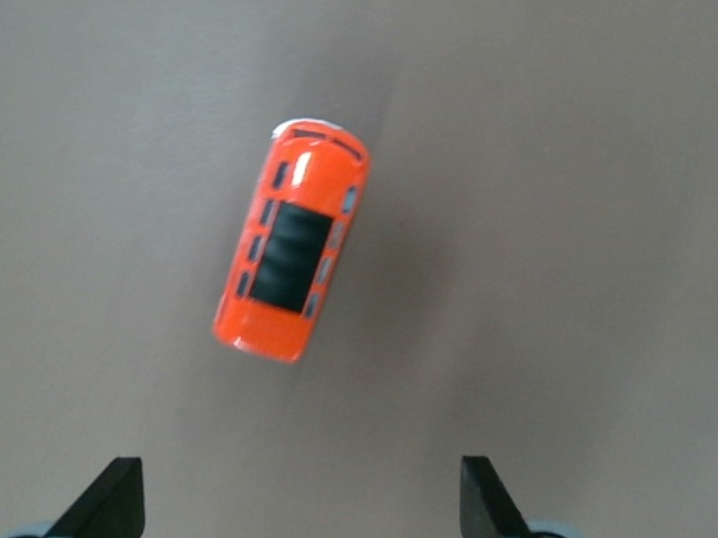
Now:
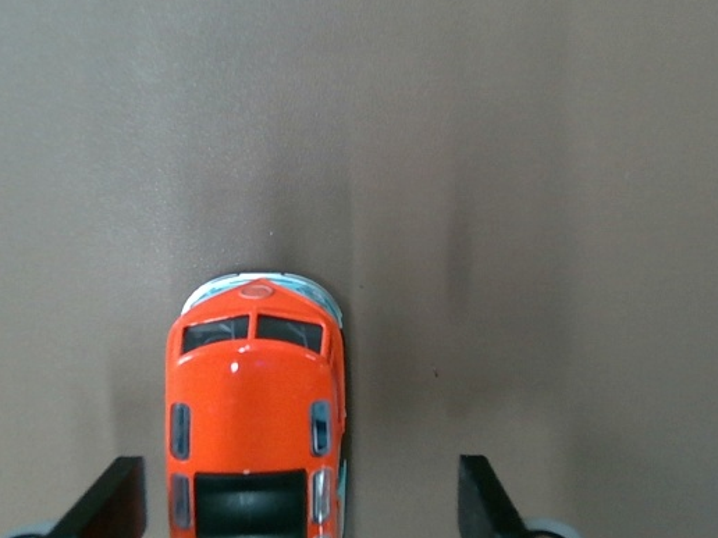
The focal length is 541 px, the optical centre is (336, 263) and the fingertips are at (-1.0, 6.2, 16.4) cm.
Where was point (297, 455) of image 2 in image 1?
[333, 207]
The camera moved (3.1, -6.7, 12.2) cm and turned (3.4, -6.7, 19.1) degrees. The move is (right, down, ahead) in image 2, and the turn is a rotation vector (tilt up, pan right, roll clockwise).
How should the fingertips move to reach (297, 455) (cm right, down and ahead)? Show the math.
In image 1: (333, 207)
Lens distortion: small
With the camera's turn undone = (333, 207) rotated by (-3.4, 6.7, -19.1) degrees = (382, 232)
Shift in y = 232 − 455 = -223 px
Pixels from centre = 232 − 263 = -31 px
Depth = (focal length × move down − pixels from centre × move ahead) / shift = (541 × (-6.7) − (-31) × 12.2) / (-223) = (-3624.7 − (-378.2)) / (-223) = -3246.5 / (-223) = 14.6 cm
Right of the camera = (x − centre x) × depth / focal length = (297 − 336) × 14.6 / 541 = -1.1 cm
Down from the camera = (y − centre y) × depth / focal length = (455 − 263) × 14.6 / 541 = 5.2 cm
Offset = (right, down, depth) − fingertips = (-1.1, 5.2, 14.6) − (-1.0, 6.2, 16.4) = (-0.1, -1.0, -1.8) cm
Would closing now pinch that exact spot? maybe
